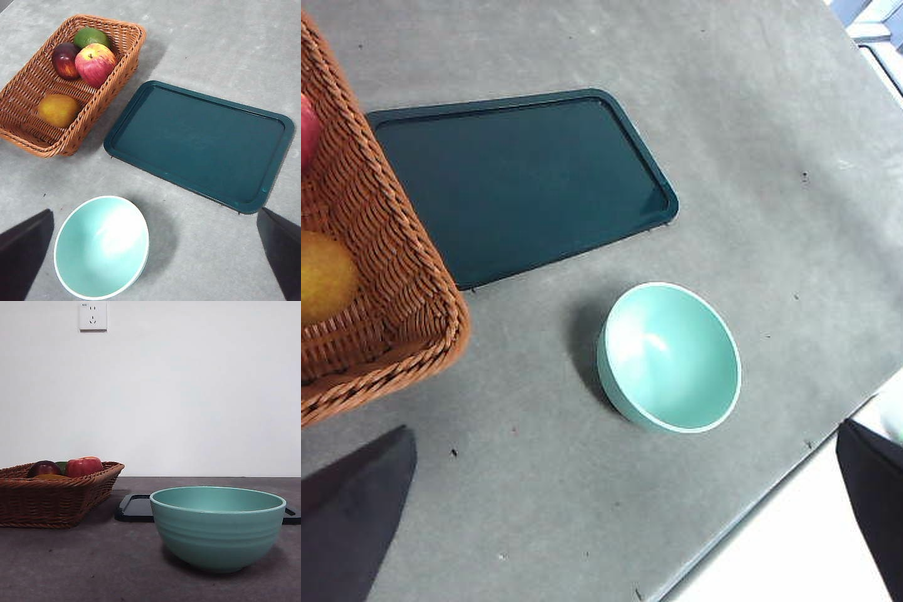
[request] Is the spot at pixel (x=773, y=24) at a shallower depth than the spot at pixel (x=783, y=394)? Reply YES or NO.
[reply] NO.
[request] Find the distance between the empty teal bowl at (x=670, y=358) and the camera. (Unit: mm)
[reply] The camera is 482 millimetres from the empty teal bowl at (x=670, y=358).
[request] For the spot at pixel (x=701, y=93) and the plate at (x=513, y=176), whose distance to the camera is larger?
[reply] Probably the spot at pixel (x=701, y=93).
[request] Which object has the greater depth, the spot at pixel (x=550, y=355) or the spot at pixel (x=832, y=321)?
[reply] Probably the spot at pixel (x=832, y=321).
